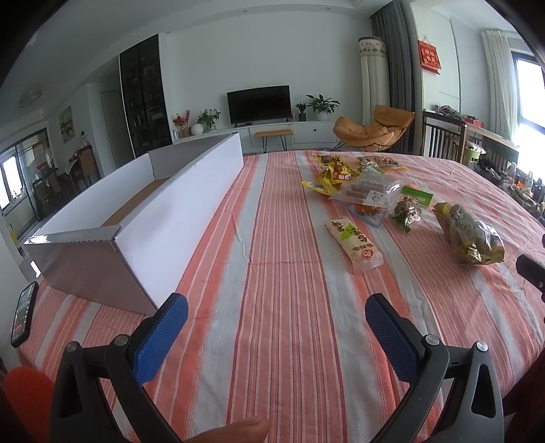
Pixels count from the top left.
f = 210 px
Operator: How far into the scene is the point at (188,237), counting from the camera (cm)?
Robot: 24.7 centimetres
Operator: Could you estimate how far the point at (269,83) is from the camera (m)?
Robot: 2.326 metres
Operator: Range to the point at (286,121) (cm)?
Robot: 261.8 centimetres
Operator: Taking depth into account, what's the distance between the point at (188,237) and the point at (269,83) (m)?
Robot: 2.931 metres
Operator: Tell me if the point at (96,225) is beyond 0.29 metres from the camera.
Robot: yep
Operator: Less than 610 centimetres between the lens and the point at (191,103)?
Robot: yep
